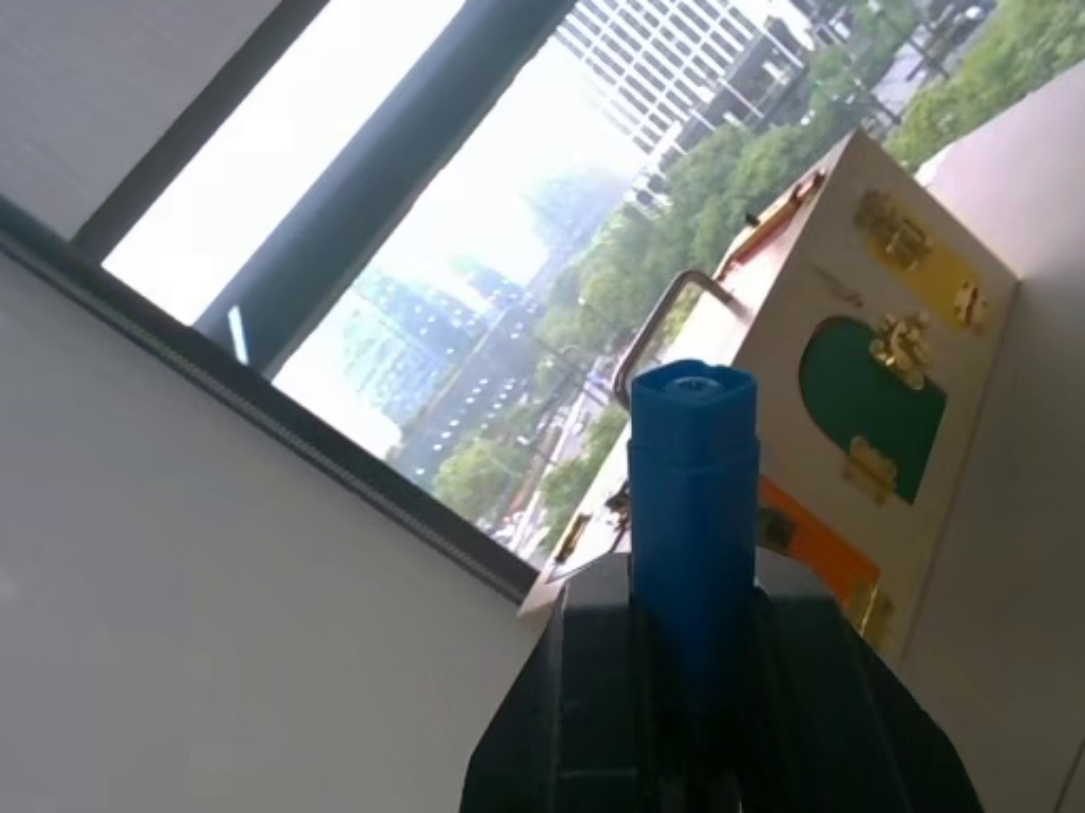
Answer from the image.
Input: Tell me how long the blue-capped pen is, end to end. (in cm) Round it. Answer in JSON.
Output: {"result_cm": 3}
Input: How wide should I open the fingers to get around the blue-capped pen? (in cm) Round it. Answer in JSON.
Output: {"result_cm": 1}
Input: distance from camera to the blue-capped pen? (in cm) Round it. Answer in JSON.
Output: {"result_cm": 8}
